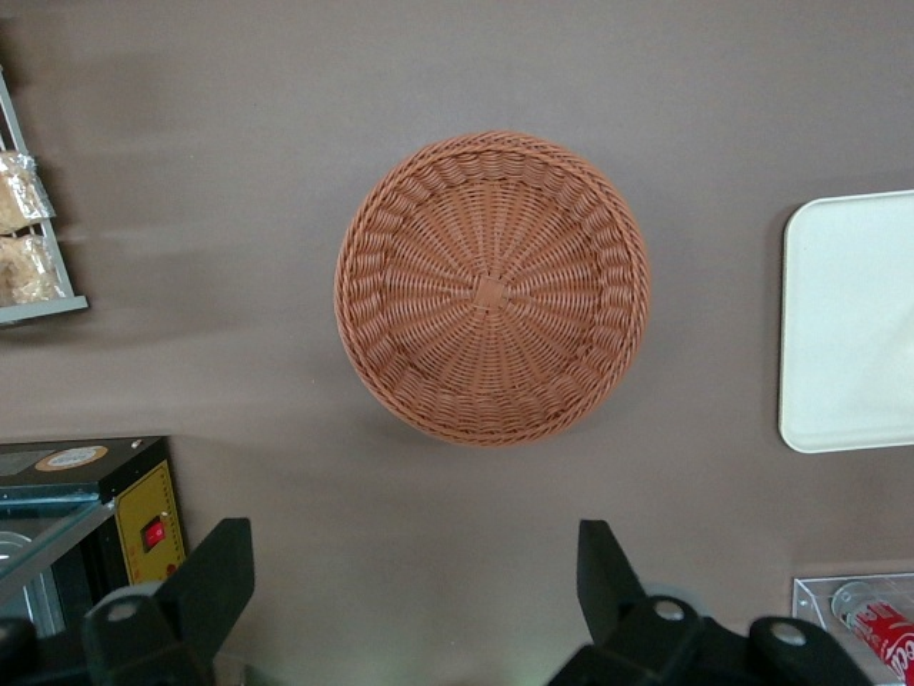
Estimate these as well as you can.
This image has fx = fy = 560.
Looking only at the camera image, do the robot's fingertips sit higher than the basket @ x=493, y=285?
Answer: No.
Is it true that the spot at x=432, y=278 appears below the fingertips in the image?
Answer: No.
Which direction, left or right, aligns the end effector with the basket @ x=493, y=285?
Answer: Right, that's it.
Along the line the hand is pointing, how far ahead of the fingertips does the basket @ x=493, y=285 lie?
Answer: About 0.404 metres.
